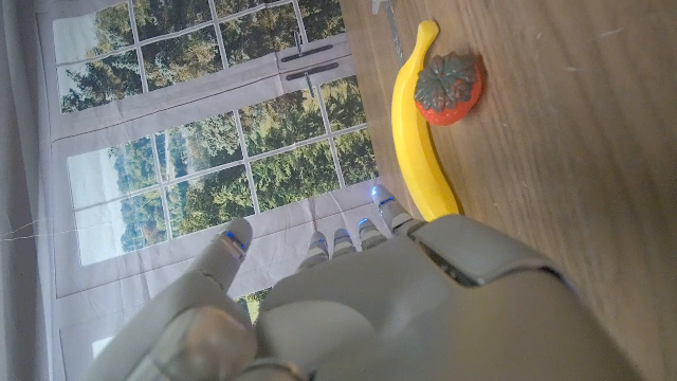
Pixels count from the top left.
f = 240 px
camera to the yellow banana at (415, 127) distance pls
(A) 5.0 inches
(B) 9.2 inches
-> (B)
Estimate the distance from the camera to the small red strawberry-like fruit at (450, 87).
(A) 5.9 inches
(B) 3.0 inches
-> (A)
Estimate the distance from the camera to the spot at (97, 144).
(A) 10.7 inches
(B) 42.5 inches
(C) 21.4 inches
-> (C)
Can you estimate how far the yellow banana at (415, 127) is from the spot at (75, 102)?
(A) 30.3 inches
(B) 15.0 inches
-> (A)
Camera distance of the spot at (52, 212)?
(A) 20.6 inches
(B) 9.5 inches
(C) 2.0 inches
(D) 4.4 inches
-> (A)
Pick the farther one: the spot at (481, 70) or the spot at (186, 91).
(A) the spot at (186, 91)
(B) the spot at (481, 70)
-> (A)
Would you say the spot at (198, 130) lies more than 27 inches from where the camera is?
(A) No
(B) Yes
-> (A)
